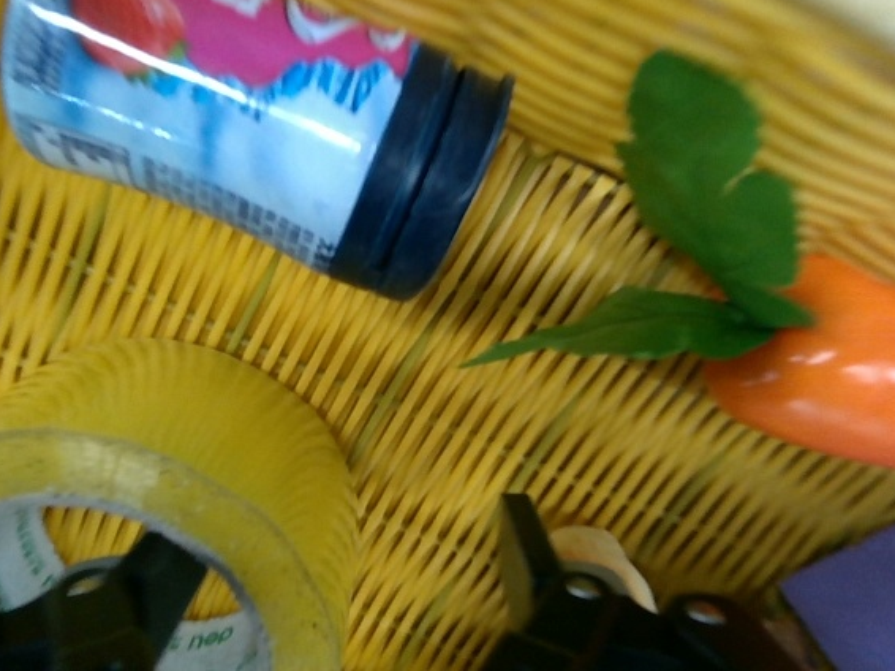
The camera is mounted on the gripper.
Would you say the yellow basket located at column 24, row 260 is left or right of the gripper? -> left
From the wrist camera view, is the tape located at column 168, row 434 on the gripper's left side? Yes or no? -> yes
